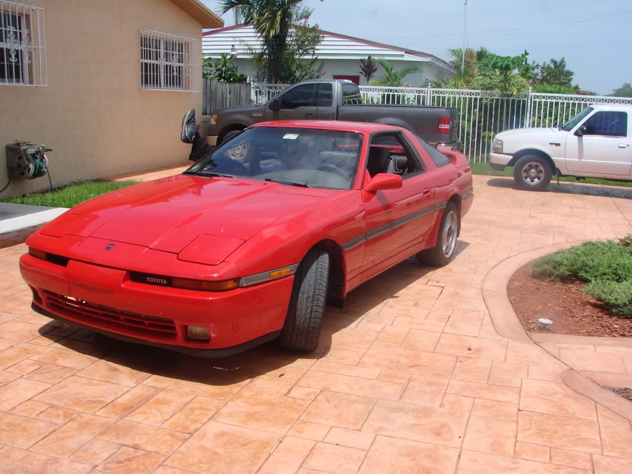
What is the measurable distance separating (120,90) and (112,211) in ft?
28.8

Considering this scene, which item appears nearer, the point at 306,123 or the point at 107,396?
the point at 107,396

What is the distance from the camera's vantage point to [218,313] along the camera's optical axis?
3.83 metres

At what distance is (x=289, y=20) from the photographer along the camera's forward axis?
1988cm

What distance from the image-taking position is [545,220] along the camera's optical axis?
405 inches

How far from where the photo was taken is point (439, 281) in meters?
6.71

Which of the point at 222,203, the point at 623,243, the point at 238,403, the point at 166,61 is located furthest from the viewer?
the point at 166,61

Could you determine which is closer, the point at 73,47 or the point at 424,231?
the point at 424,231

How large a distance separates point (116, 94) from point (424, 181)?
8.12 meters

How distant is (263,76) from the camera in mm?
20734

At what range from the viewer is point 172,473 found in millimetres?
3145

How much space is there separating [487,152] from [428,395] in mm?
14016

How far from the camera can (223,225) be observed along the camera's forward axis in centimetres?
426

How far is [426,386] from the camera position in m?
4.24

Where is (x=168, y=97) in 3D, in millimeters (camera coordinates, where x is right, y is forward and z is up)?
(-3165, 14453, 3006)

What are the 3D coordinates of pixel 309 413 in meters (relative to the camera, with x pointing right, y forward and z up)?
(-0.04, 3.80, -1.00)

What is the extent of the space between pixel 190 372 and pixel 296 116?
10993 mm

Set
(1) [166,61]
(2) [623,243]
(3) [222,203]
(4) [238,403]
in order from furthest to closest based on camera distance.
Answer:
(1) [166,61], (2) [623,243], (3) [222,203], (4) [238,403]

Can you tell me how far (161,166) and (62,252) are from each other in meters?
10.4

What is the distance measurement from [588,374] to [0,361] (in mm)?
3878

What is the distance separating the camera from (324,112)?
1435cm

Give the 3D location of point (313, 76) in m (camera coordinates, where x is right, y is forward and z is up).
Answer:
(-0.09, 22.69, 5.43)

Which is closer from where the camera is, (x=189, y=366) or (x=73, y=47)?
(x=189, y=366)
